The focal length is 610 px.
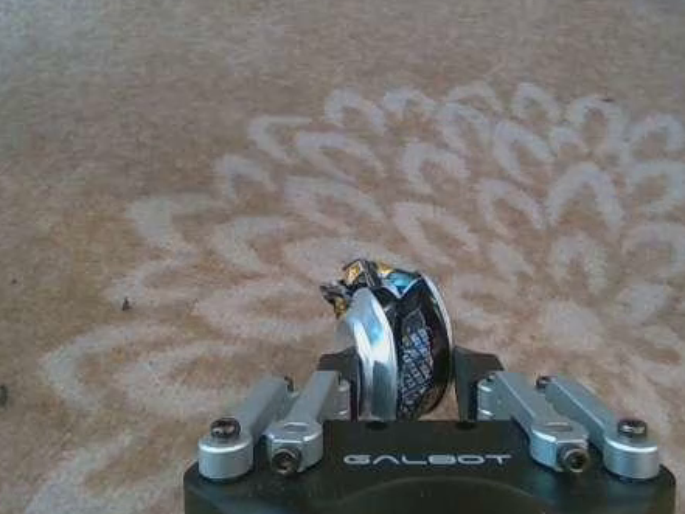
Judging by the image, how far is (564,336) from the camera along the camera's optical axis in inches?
11.00

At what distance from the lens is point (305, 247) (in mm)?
314

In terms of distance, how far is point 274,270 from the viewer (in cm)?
30.4

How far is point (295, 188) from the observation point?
0.347 metres

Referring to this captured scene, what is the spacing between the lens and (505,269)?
307mm

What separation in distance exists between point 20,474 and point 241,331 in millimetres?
97

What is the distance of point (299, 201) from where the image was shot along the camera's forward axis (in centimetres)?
34.0

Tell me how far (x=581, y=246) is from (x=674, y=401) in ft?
0.311

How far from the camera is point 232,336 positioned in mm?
276

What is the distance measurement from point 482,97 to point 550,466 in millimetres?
340

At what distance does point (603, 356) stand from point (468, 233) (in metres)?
0.094

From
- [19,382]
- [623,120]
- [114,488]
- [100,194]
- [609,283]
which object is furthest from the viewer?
[623,120]

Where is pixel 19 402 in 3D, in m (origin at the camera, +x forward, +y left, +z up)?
(0.251, 0.128, -0.058)

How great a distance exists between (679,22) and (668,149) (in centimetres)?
21.6

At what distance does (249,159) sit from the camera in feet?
1.196

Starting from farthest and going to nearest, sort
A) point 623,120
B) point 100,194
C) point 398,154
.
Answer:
point 623,120 → point 398,154 → point 100,194

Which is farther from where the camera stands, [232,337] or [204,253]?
[204,253]

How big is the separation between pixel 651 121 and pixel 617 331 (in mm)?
199

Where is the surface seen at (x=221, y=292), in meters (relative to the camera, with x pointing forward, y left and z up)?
(0.293, 0.057, -0.017)

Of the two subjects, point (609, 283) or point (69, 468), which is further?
point (609, 283)

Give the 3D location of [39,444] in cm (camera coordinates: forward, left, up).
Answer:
(23.9, 11.4, -7.1)

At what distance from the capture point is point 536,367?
0.269m
